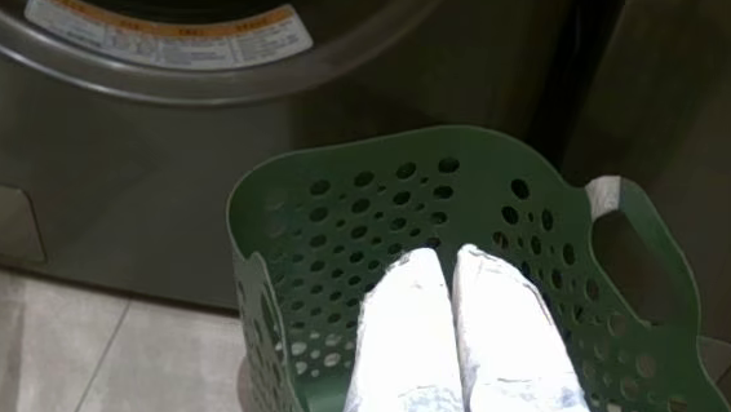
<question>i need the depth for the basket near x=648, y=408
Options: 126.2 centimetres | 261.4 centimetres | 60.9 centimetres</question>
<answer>60.9 centimetres</answer>
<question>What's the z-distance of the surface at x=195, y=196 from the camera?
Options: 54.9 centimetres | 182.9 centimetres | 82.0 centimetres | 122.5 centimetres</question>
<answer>82.0 centimetres</answer>
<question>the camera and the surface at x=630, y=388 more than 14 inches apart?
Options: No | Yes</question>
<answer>Yes</answer>
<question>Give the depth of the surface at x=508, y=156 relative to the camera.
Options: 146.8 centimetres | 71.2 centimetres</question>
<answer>71.2 centimetres</answer>
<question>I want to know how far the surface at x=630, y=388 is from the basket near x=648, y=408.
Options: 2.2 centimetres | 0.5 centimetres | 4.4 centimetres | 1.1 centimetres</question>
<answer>2.2 centimetres</answer>
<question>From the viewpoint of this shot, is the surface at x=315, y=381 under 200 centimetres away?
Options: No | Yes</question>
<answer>Yes</answer>
